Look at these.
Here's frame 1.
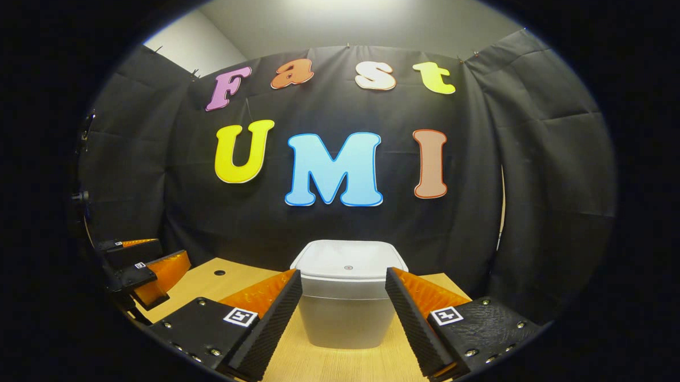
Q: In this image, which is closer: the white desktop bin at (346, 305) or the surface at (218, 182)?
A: white desktop bin at (346, 305)
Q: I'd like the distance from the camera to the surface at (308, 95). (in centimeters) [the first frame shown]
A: 64.9
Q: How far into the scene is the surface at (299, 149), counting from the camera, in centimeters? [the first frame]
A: 62.5
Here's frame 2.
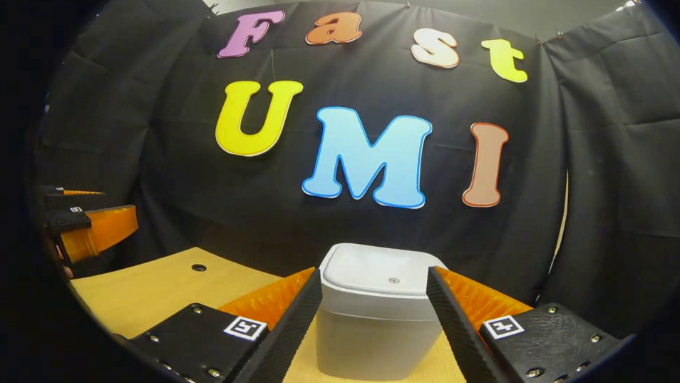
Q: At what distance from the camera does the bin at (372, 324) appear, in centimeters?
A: 22.8
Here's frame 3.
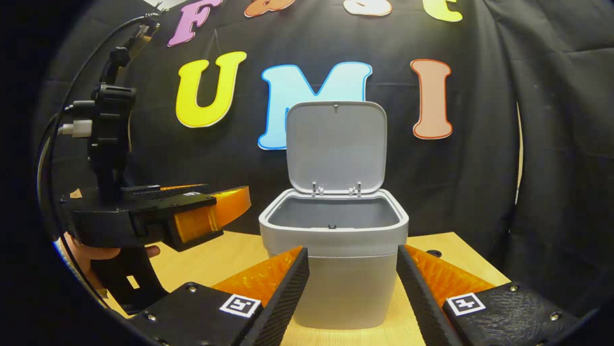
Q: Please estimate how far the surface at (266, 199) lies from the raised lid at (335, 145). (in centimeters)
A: 38.4
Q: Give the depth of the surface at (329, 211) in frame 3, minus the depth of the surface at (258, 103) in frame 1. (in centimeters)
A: -24.5
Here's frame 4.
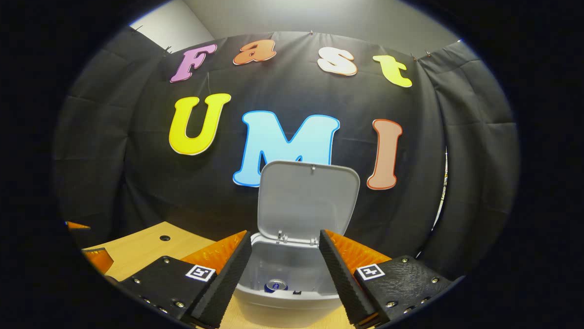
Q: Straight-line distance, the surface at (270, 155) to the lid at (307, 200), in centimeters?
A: 25.4
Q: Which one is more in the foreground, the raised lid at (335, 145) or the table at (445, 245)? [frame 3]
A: raised lid
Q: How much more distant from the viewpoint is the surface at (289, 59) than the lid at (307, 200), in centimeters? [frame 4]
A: 25.1
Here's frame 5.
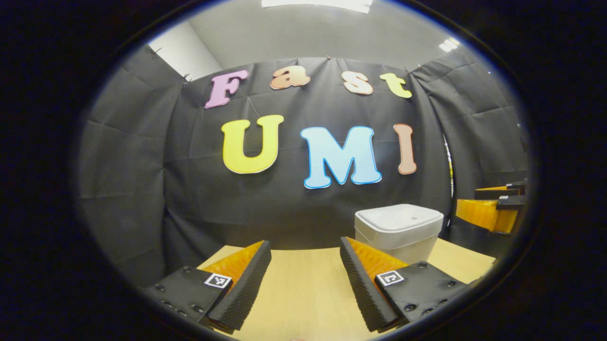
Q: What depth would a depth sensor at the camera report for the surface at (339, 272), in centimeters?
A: 47.9
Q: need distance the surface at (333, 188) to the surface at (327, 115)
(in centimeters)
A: 46.0
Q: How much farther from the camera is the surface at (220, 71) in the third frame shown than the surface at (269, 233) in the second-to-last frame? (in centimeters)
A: 33.1
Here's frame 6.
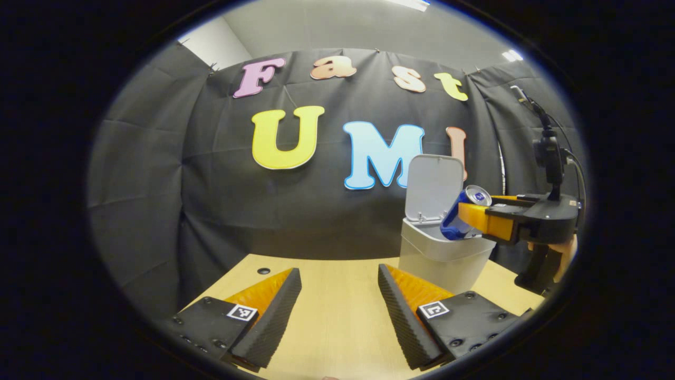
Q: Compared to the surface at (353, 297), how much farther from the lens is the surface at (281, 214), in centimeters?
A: 25.3
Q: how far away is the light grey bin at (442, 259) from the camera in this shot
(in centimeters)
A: 24.5
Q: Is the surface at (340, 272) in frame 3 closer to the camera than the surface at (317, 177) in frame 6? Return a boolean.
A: true
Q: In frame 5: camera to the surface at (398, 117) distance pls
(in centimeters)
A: 77.8
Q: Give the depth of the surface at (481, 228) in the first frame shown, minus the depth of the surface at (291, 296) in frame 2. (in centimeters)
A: 44.4
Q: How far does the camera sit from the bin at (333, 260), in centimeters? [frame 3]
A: 23.1
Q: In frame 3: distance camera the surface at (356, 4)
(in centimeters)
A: 52.0
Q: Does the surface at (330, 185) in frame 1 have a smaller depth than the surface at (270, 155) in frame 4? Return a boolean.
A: false
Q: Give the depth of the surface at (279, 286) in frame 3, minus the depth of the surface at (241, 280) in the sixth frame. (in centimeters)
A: -39.4
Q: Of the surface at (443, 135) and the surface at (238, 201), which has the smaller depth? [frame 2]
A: surface at (443, 135)
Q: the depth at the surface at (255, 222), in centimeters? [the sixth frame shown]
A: 70.9
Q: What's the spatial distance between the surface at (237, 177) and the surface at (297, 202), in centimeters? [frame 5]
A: 33.8
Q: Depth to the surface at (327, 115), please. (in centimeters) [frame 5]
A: 78.2
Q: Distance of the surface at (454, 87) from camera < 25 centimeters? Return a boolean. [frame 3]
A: false
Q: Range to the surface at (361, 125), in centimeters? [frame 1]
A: 62.0
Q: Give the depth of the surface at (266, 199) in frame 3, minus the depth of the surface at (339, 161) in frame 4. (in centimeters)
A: 19.8
